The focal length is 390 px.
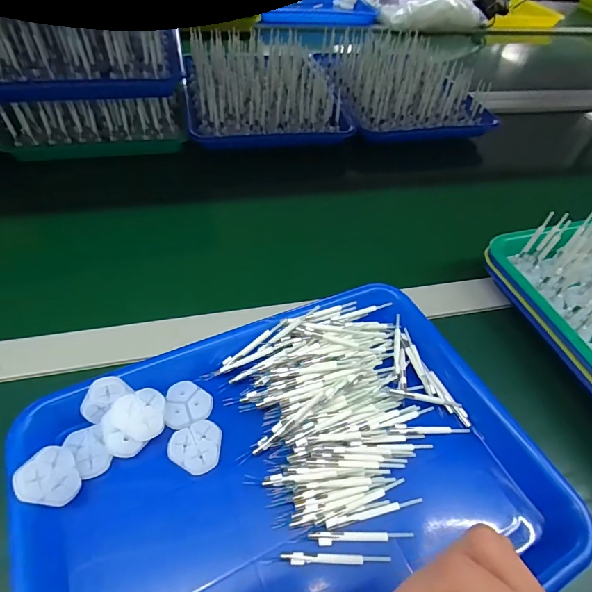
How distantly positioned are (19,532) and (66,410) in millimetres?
84

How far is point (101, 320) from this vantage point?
0.835 metres

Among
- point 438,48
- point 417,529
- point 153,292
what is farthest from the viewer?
point 438,48

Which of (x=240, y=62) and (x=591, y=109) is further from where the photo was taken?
(x=591, y=109)

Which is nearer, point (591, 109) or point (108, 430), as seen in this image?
point (108, 430)

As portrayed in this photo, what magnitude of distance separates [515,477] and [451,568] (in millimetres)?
181

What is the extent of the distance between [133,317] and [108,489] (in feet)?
2.133

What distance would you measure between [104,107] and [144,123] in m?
0.050

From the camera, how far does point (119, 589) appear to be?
0.235m

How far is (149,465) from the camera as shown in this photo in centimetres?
28.1

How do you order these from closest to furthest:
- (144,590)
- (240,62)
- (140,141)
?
(144,590) < (140,141) < (240,62)

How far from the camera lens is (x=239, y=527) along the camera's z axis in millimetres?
257

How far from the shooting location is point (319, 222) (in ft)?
2.769

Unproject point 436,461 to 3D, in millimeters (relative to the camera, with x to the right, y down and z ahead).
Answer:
(105, 123, 294)

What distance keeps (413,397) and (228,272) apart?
66.9 centimetres

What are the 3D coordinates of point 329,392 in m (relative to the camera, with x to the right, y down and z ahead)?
(0.024, 0.070, 0.286)

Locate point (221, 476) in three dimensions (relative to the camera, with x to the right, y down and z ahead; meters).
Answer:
(-0.052, 0.127, 0.277)

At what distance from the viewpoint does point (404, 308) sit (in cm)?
36.8

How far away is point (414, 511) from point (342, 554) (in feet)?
0.190

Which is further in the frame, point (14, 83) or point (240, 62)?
point (240, 62)

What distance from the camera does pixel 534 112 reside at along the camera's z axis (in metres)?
1.164

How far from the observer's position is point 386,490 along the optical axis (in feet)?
0.896

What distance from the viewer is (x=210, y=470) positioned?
27.6 cm
